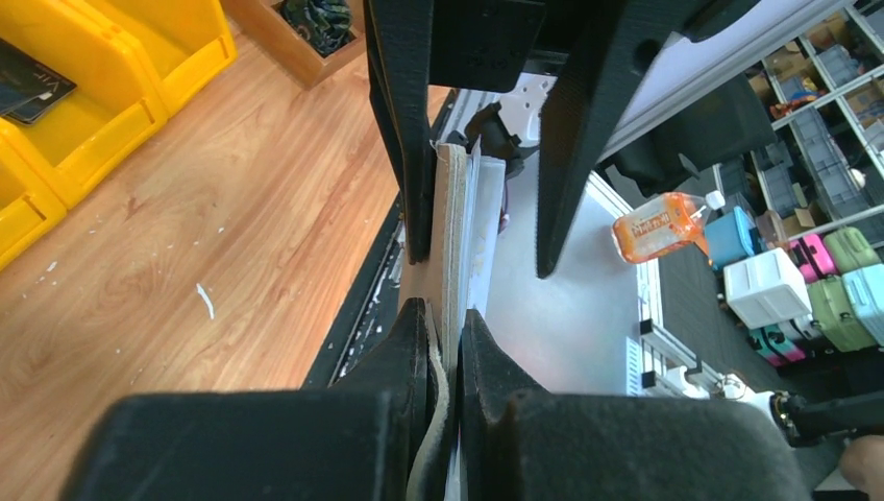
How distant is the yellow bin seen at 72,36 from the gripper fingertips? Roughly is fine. 0.40 m
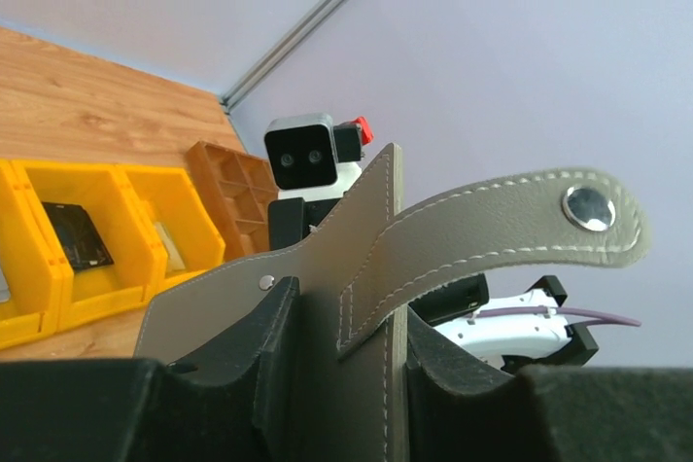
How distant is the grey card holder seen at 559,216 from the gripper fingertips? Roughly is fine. 0.09 m
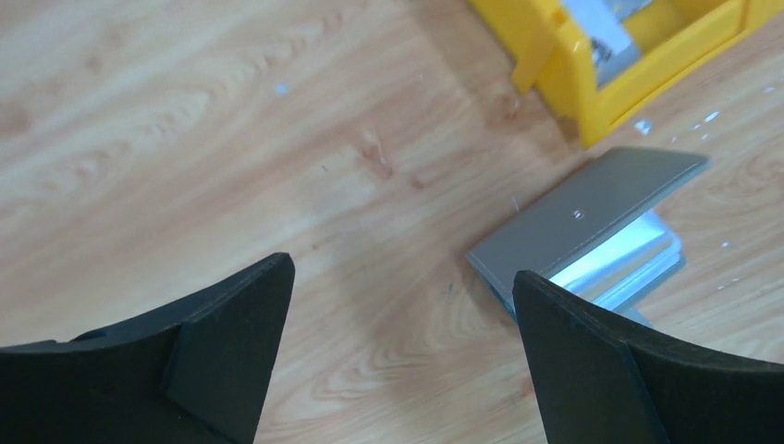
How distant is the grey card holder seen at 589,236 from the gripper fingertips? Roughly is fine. 0.10 m
